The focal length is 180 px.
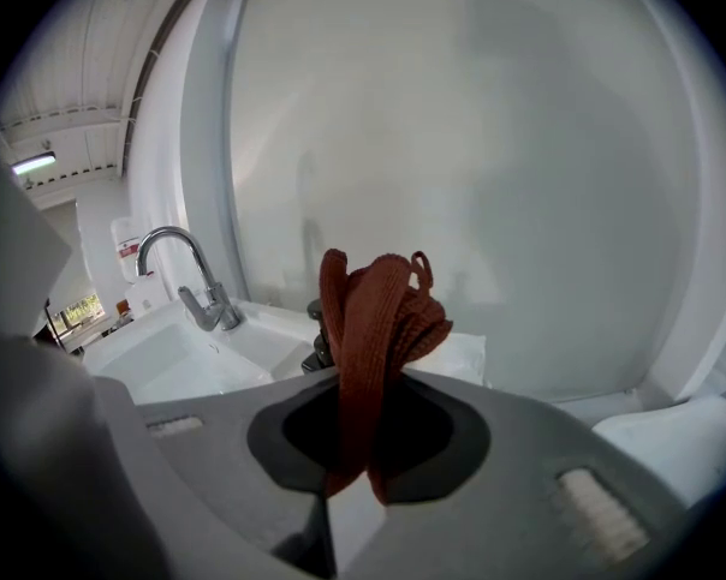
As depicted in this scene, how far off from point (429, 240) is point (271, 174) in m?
0.464

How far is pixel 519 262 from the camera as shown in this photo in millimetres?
285

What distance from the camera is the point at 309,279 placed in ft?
1.661

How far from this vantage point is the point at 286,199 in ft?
1.435

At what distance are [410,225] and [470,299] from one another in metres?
0.204

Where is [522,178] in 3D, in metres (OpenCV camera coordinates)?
(0.286, -0.197, 0.225)

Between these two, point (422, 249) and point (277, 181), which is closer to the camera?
point (422, 249)

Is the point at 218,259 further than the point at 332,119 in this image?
Yes

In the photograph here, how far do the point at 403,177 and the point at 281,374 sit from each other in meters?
0.415

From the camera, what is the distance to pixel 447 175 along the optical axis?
0.919ft

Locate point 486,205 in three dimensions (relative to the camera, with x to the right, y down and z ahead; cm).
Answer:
(22.7, -15.3, 27.4)

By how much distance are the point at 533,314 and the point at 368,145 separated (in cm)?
50.4

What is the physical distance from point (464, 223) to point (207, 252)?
78.1 cm

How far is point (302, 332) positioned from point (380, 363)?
0.279 metres

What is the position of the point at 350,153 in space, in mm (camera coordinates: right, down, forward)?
(-29, -293, 330)

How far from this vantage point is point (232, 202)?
1.741ft

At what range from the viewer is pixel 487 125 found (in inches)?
8.28

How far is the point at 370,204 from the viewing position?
36.0cm

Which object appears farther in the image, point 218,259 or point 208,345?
point 218,259

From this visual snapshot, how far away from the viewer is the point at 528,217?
9.78 inches

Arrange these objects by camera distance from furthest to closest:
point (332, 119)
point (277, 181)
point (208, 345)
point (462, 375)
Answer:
point (277, 181)
point (208, 345)
point (332, 119)
point (462, 375)

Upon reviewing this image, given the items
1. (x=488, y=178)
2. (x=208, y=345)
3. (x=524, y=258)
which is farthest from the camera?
(x=208, y=345)

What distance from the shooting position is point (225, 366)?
346 millimetres
